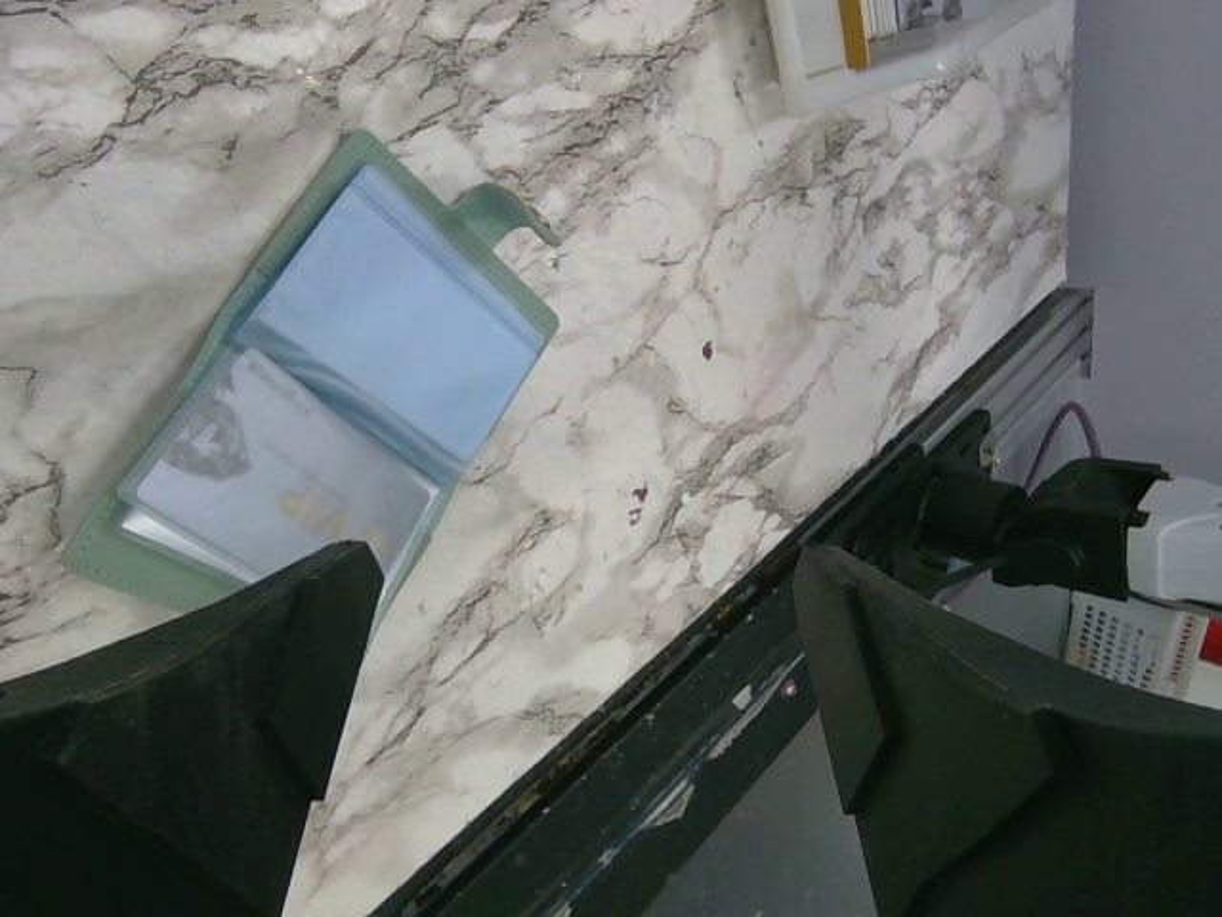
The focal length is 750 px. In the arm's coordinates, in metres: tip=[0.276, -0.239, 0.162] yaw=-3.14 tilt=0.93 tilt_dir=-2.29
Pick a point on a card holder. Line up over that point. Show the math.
Card holder: at (117, 554)
Going straight down, the gripper lands at: (329, 455)
Error right in the image ~ -0.063 m
Error up in the image ~ -0.019 m
Image right, in the arm's axes = (cos(yaw), sin(yaw)) = (cos(-3.14), sin(-3.14)) = (-1.000, -0.002)
Image up, in the arm's axes = (-sin(yaw), cos(yaw)) = (0.002, -1.000)
Move = error right * image right + error up * image up = -0.063 * (-1.000, -0.002) + (-0.019) * (0.002, -1.000) = (0.063, 0.019) m
New position = tip + move = (0.276, -0.239) + (0.063, 0.019) = (0.339, -0.220) m
Distance to move = sqrt(0.063**2 + 0.019**2) = 0.066 m
Lined up before the move (within 0.02 m)? 0.066 >= 0.02, so no
